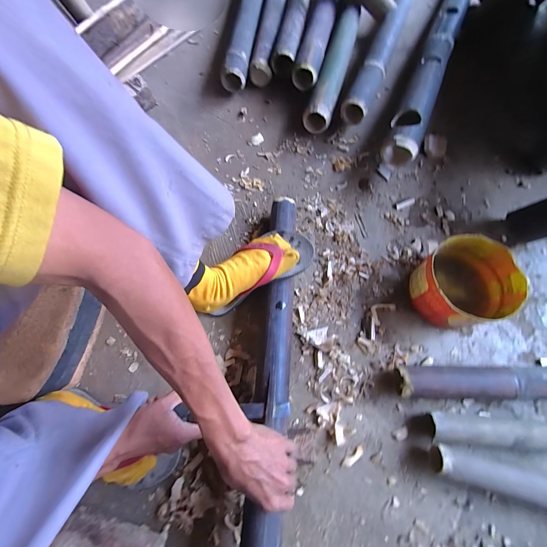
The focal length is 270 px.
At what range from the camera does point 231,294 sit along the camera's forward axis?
46.2 centimetres

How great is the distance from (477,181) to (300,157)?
0.404m

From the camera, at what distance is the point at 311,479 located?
43.9 cm

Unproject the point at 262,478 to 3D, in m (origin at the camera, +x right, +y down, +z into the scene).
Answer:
(-0.012, 0.227, 0.302)

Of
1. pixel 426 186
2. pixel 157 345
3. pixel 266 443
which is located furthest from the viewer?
pixel 426 186

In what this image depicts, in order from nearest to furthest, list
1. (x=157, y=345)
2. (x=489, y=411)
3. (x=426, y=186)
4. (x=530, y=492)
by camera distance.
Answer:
(x=157, y=345) → (x=530, y=492) → (x=489, y=411) → (x=426, y=186)

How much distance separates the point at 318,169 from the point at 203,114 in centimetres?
33.5

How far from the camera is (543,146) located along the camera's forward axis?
2.004 ft

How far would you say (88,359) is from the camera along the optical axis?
1.651ft

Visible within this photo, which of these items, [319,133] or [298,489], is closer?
[298,489]

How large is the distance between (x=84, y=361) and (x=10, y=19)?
19.87 inches

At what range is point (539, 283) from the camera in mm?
536

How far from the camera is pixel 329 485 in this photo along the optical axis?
1.429 ft

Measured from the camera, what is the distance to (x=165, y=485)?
16.88 inches

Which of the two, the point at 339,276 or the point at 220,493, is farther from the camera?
the point at 339,276

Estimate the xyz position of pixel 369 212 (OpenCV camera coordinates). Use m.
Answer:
(0.212, -0.134, 0.605)

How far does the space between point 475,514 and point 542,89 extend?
2.901 ft

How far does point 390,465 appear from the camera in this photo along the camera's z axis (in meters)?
0.444

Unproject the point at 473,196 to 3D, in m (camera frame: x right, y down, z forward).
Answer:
(0.440, -0.169, 0.601)

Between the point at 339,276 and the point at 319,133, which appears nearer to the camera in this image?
the point at 339,276

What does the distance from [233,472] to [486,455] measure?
395 millimetres

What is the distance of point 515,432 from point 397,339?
0.206m

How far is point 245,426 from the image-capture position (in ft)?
0.997
